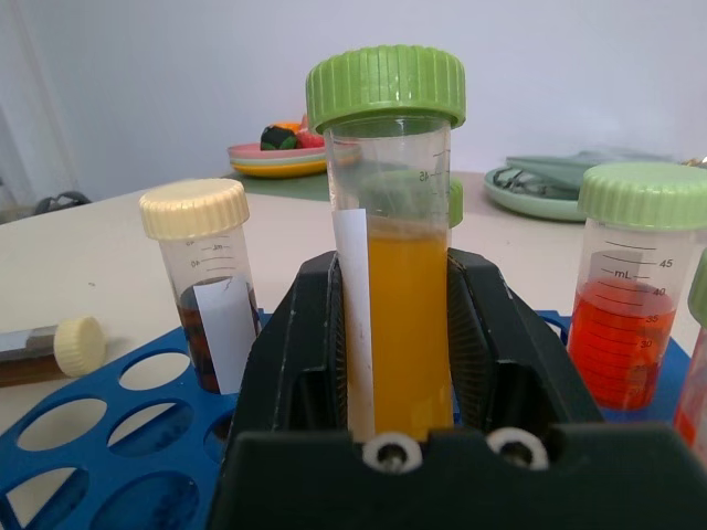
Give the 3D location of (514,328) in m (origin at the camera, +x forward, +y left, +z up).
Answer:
(0.069, -0.026, -0.010)

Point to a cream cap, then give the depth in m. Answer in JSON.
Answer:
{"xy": [82, 347], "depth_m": 0.234}

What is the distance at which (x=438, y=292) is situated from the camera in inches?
3.59

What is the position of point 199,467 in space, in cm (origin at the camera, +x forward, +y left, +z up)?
(11.7, 4.0, -5.5)

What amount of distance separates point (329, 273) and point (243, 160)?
2.056ft

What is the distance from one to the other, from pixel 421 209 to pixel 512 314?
0.088ft

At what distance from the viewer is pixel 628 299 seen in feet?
0.437

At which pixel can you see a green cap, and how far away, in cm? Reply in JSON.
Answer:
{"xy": [386, 86], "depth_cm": 7.8}

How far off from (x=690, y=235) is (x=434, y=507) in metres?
0.115

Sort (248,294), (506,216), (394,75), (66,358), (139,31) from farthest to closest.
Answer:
(139,31) → (506,216) → (66,358) → (248,294) → (394,75)

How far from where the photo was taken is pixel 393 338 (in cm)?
8.9

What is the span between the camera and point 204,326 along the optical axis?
147mm

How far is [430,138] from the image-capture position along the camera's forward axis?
3.37 inches

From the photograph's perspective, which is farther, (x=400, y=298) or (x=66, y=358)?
(x=66, y=358)

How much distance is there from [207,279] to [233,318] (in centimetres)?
1.7

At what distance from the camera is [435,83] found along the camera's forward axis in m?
0.080

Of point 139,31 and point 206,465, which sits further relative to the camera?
point 139,31

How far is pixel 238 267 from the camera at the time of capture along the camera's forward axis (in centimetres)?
14.6

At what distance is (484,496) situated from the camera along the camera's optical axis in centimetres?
4.9
